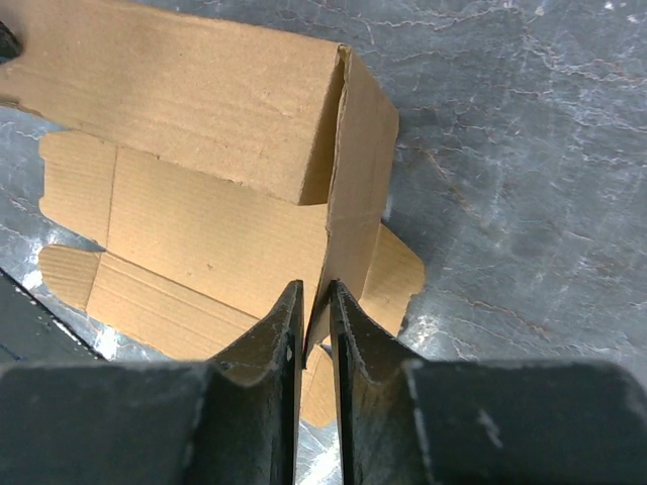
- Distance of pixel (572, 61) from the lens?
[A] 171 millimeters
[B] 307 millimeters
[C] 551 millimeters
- [A]
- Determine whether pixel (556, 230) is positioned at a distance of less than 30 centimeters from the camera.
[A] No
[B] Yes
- [B]
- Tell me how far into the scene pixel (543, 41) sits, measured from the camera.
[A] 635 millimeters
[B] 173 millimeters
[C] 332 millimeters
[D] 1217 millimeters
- [B]
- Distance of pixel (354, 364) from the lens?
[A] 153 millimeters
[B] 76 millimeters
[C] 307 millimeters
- [B]
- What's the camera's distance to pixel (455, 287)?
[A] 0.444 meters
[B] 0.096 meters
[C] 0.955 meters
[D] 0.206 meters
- [D]
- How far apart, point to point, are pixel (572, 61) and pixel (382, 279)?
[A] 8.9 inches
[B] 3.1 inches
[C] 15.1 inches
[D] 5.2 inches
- [D]
